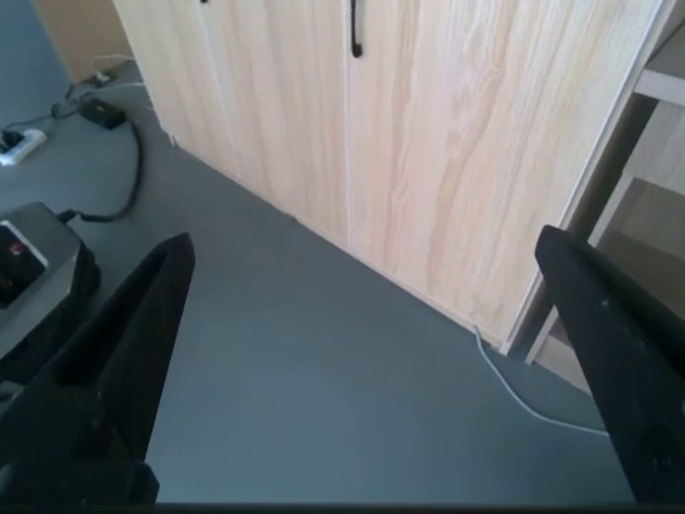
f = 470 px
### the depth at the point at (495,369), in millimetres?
That's 1036 millimetres.

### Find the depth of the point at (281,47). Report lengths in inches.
Depth: 35.0 inches.

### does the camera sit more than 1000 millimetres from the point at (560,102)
nope

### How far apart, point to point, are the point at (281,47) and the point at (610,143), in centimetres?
57.9 centimetres

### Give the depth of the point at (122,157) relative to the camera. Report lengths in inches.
The camera is 56.5 inches from the point at (122,157).

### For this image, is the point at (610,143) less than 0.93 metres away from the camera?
yep

